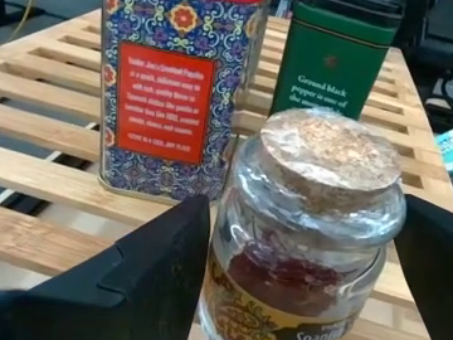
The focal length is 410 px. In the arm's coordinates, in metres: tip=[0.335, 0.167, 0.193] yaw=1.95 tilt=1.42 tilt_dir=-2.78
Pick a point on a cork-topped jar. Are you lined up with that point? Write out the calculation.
Cork-topped jar: at (310, 234)
Spot straight below the gripper: (294, 208)
Gap right in the image ≈ -0.002 m
Gap up in the image ≈ -0.028 m
Image right, in the arm's axes = (cos(yaw), sin(yaw)) = (cos(1.95), sin(1.95)) = (-0.370, 0.929)
Image up, in the arm's axes = (-sin(yaw), cos(yaw)) = (-0.929, -0.370)
Move = gap right × image right + gap up × image up = -0.002 × (-0.370, 0.929) + (-0.028) × (-0.929, -0.370) = (0.027, 0.009) m
Goal = tip + move = (0.335, 0.167) + (0.027, 0.009) = (0.362, 0.176) m
Distance to move = √(0.027² + 0.009²) = 0.028 m
Lined up (within 0.02 m)? 0.028 ≥ 0.02, so no
